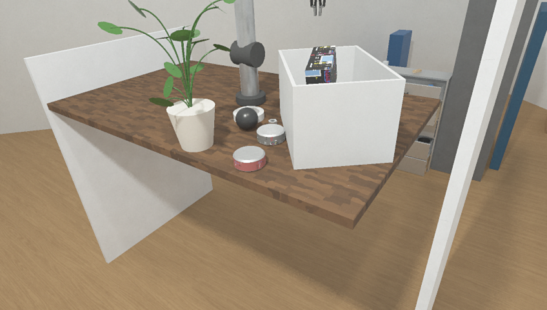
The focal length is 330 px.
How far from the camera would you say the box seen at <322, 66> is? I need it in centimetres.
81.0 cm
What's the camera depth reading for the can seen at <271, 134>? I need it in centimetres.
95.9 cm
how much further back is the surface at <470, 201> compared to the surface at <358, 117>
I need it in centimetres.
136.9 cm
Can you tell how far the ball seen at <246, 118> is from the camera? I need it in centimetres.
102.6 cm
What depth does the camera see the surface at <176, 275> at? I need it in centimetres.
174.0 cm
Which object lies further away from the lens, the surface at <33, 224> or the surface at <286, 140>?
the surface at <33, 224>
which is nearer, the surface at <394, 135> or the surface at <302, 212>
the surface at <394, 135>
